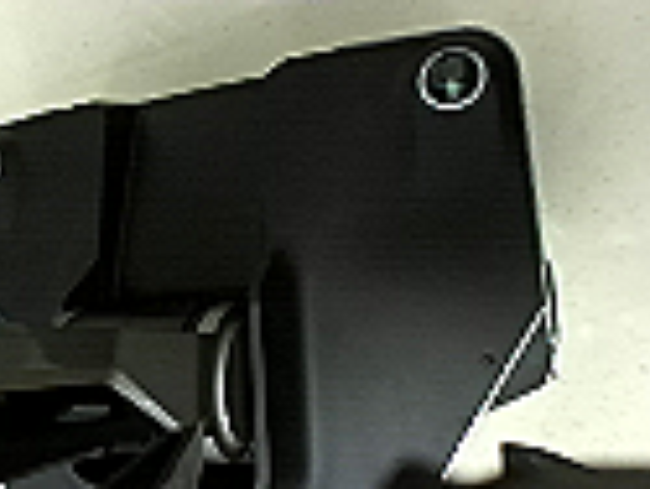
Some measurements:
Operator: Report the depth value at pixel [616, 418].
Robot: Roughly 62.1 cm.
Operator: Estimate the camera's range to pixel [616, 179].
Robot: Roughly 63.5 cm.
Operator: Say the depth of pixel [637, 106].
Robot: Roughly 63.6 cm.
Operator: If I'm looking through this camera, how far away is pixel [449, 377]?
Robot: Roughly 39.8 cm.
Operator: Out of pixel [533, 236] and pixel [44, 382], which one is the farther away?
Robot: Pixel [533, 236].
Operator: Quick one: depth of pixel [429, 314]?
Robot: Roughly 40.7 cm.
